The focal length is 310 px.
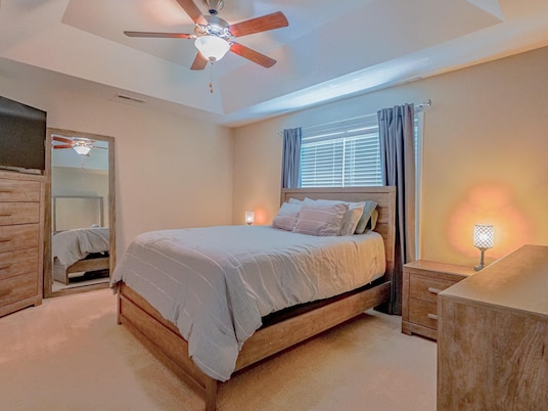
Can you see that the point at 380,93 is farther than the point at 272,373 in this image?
Yes

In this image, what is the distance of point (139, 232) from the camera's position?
14.2ft

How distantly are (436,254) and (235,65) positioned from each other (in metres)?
3.10

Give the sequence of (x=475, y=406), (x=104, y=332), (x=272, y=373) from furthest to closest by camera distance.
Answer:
(x=104, y=332) → (x=272, y=373) → (x=475, y=406)

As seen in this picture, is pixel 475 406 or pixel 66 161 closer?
pixel 475 406

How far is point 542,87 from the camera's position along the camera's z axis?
7.93 ft

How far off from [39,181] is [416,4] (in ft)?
12.9

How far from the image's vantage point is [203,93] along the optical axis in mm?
4178

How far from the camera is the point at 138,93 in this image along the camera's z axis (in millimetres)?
3639

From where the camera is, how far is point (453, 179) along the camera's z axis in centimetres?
295

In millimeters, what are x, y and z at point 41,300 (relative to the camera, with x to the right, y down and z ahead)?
(-2484, 1009, 3329)

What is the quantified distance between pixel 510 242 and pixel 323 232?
161cm

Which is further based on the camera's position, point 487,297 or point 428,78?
point 428,78

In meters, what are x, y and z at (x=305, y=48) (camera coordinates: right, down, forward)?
(0.32, -1.60, 3.10)

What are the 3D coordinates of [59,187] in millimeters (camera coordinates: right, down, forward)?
(-2525, -213, 3651)

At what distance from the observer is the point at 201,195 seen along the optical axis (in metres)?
5.00

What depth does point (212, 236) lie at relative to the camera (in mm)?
2731

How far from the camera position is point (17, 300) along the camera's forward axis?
3.08m

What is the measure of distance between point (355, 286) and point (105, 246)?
10.4ft

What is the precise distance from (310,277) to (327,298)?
0.31 m

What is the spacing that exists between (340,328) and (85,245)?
318cm

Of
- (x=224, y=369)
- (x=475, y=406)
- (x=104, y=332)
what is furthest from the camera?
(x=104, y=332)

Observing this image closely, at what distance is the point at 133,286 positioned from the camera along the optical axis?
2523 mm
